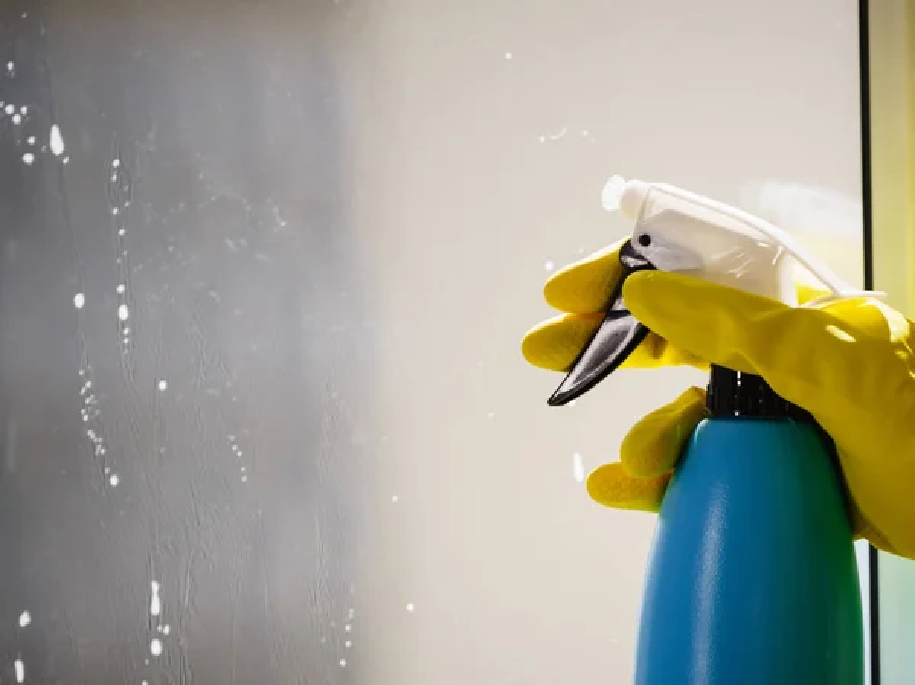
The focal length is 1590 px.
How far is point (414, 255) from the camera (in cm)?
71.3
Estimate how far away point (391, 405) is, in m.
0.709
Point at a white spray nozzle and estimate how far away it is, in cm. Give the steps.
Position in the image: (715, 243)
Endpoints: (603, 197), (880, 295)
Span in pixels = sqrt((880 - 603)^2 + (295 - 197)^2) = 294 px
True span ≈ 10.3 cm
Depth = focal length * true span / span in pixels = 1590 * 10.3 / 294 = 55.7 cm
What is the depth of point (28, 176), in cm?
66.7
